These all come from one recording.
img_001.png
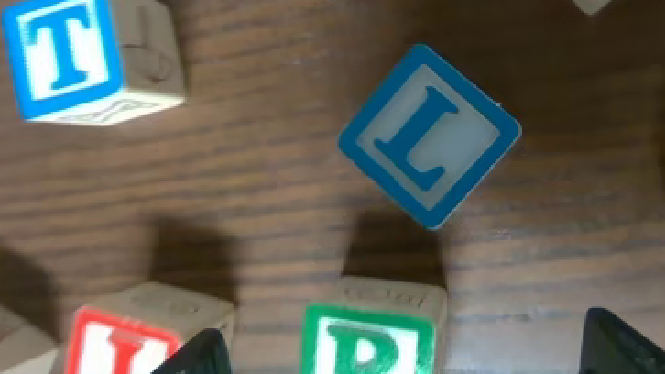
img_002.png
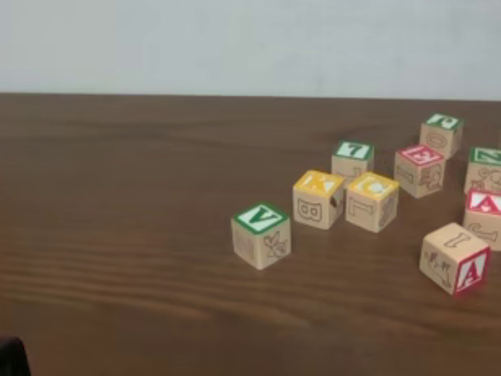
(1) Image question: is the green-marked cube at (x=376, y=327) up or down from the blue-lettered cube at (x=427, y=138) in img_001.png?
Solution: down
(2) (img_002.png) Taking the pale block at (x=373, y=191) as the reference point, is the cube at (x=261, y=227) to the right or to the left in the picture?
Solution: left
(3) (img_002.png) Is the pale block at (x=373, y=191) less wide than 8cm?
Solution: Yes
